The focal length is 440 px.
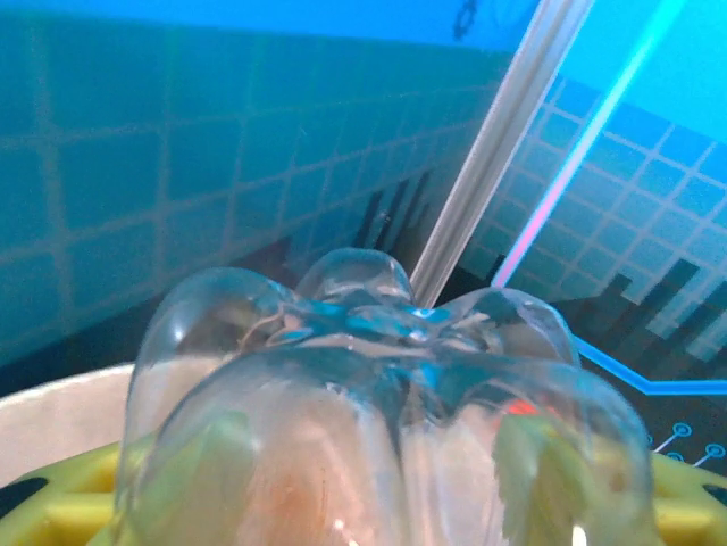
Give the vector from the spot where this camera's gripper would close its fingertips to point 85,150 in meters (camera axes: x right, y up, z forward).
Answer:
(-0.084, 0.071, 0.038)

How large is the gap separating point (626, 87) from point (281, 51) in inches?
15.03

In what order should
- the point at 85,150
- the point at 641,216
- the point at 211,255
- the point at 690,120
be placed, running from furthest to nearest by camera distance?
1. the point at 641,216
2. the point at 690,120
3. the point at 211,255
4. the point at 85,150

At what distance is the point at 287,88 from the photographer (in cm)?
18.9

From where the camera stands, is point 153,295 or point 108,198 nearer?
point 108,198

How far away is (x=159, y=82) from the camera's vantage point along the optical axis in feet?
0.454

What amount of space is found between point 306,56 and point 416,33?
0.093 metres

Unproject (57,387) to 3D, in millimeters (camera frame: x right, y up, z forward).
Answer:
(-100, -37, 142)

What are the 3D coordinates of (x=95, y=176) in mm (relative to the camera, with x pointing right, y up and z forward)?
(-84, 30, 138)

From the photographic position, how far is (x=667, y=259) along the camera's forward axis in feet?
1.478

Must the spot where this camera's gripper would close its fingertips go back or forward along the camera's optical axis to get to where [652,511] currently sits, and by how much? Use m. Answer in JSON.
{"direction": "back", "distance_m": 0.038}

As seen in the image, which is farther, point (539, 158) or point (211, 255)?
point (539, 158)

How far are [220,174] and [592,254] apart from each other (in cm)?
43.6

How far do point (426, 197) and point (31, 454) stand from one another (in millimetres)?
368

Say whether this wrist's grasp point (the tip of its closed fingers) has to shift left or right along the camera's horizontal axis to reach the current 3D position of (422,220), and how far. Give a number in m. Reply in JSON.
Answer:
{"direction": "right", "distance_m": 0.061}

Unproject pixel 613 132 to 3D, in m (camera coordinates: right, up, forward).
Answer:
(0.248, 0.138, 0.434)

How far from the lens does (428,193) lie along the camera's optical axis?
0.440 meters

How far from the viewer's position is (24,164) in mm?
119

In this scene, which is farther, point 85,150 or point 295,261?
point 295,261

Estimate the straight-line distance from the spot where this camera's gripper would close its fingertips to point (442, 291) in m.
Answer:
0.524

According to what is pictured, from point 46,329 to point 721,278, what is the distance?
0.543 meters

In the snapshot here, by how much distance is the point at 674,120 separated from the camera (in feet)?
1.333

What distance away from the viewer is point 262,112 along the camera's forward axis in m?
0.184

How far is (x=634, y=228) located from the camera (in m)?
0.455

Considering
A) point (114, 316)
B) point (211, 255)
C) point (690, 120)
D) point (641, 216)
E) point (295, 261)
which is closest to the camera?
point (114, 316)

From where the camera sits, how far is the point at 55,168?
0.127 metres

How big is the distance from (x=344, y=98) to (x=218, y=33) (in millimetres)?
91
